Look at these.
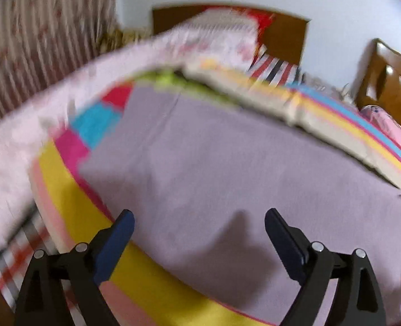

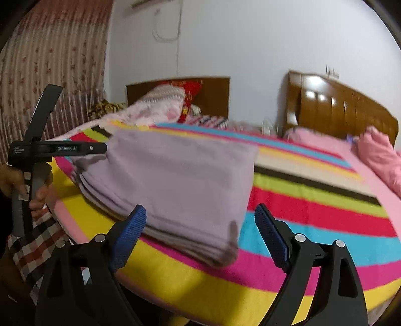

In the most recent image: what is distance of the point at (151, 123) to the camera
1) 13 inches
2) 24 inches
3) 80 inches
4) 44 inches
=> 4) 44 inches
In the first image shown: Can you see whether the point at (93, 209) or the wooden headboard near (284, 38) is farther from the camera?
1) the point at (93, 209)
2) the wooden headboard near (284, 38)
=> 2) the wooden headboard near (284, 38)
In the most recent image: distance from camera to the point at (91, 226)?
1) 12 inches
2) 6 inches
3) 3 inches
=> 2) 6 inches
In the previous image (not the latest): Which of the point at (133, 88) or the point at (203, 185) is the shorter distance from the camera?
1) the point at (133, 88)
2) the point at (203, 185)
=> 2) the point at (203, 185)
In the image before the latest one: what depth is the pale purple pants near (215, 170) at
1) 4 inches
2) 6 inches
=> 2) 6 inches
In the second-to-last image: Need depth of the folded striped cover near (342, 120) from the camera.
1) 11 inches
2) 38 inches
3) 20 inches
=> 1) 11 inches
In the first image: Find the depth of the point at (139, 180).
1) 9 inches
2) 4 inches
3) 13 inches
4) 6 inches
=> 4) 6 inches
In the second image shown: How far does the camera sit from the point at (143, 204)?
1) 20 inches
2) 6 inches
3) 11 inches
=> 2) 6 inches
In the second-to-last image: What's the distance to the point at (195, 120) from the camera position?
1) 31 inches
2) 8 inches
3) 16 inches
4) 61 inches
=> 2) 8 inches
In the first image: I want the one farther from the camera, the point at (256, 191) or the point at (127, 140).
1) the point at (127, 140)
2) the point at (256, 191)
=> 1) the point at (127, 140)
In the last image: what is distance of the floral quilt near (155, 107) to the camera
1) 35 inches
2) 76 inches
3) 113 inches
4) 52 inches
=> 4) 52 inches
